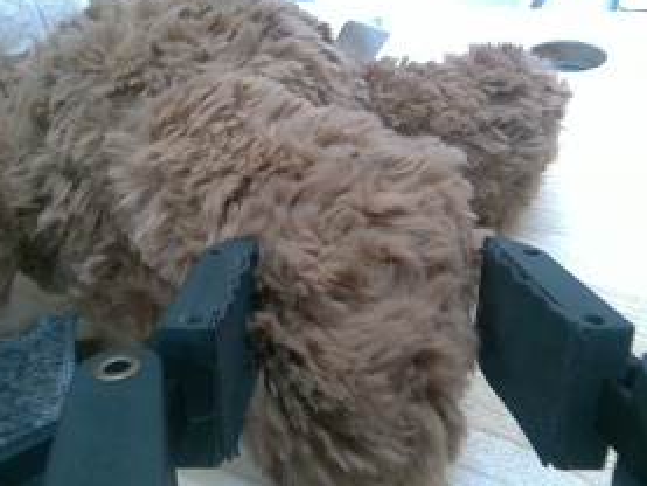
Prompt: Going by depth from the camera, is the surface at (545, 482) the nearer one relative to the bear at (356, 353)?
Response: No.

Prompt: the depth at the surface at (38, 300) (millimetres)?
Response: The depth is 227 millimetres.

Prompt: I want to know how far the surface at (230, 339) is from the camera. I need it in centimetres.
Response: 7.6 centimetres from the camera.

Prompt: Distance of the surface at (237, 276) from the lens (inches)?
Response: It's roughly 3.3 inches from the lens.

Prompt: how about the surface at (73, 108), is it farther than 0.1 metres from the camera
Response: Yes.

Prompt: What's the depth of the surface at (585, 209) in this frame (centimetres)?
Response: 22.5 centimetres, roughly.

